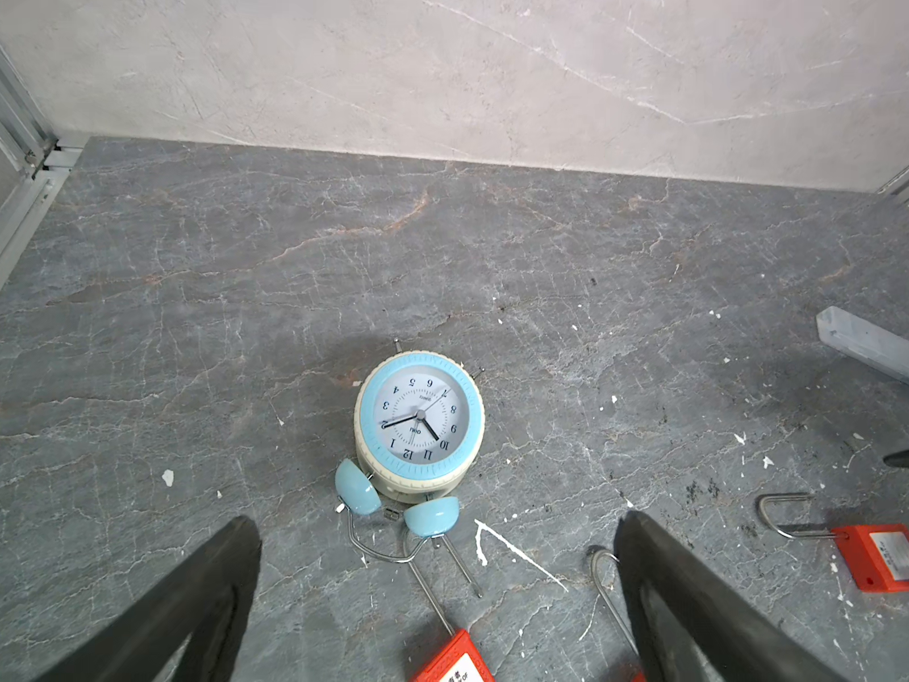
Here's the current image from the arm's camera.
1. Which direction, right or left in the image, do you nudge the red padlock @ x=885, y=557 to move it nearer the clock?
left
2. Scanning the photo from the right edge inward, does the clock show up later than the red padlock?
yes
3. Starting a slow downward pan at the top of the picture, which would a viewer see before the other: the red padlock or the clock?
the clock
